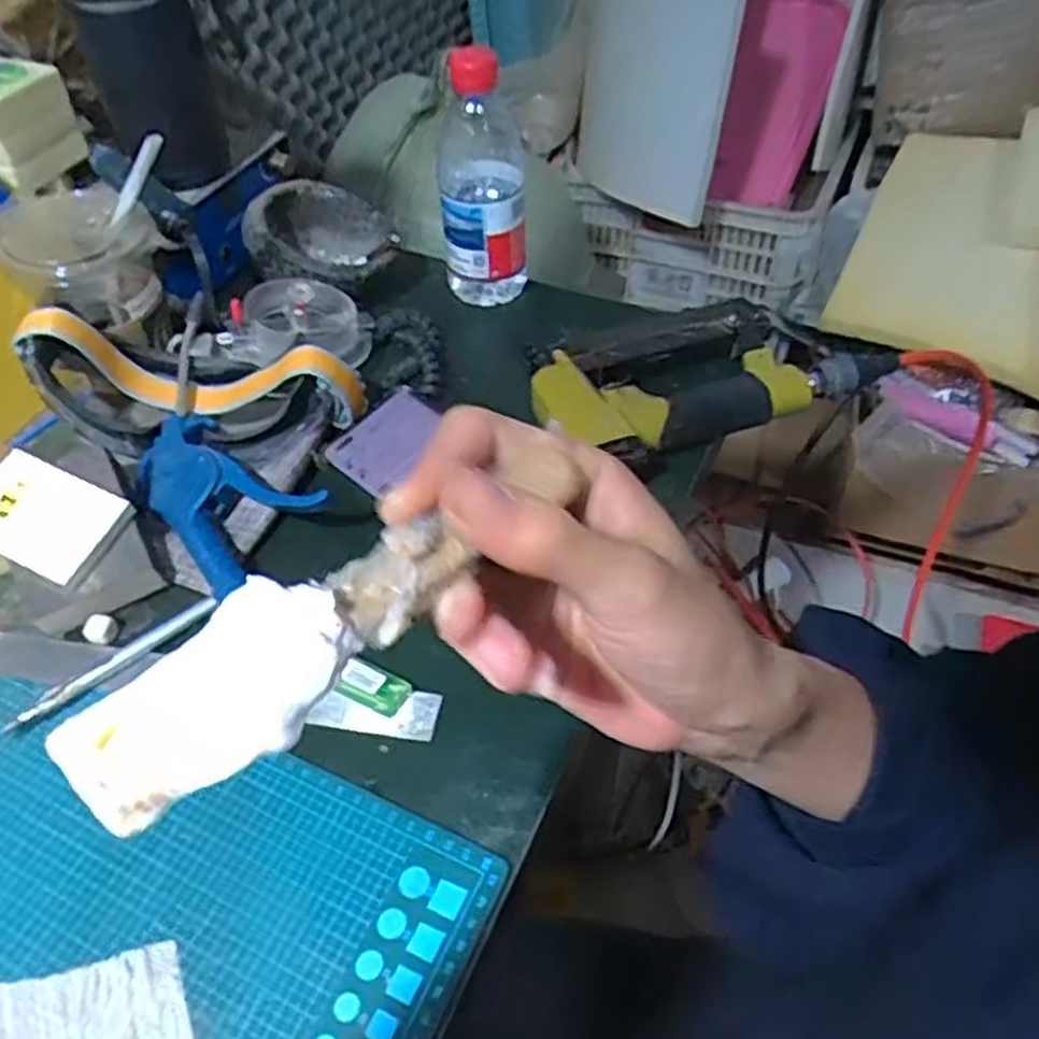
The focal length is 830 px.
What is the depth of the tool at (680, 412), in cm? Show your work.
Opposite edges: (531, 401), (813, 399)
Physical size parallel to the image plane ≈ 18.5 cm
Apparent size = √((813 − 531)² + (401 − 399)²) = 282 px
Distance = focal length × physical size ÷ apparent size = 830 × 18.5 ÷ 282 = 54.5 cm
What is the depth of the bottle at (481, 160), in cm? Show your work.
Opposite edges: (476, 43), (484, 307)
Physical size parallel to the image plane ≈ 19.1 cm
Apparent size = √((484 − 476)² + (307 − 43)²) = 264 px
Distance = focal length × physical size ÷ apparent size = 830 × 19.1 ÷ 264 = 60.0 cm
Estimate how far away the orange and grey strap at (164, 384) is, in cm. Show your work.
Opposite edges: (13, 348), (367, 402)
Physical size parallel to the image plane ≈ 22.4 cm
Apparent size = √((367 − 13)² + (402 − 348)²) = 358 px
Distance = focal length × physical size ÷ apparent size = 830 × 22.4 ÷ 358 = 51.9 cm
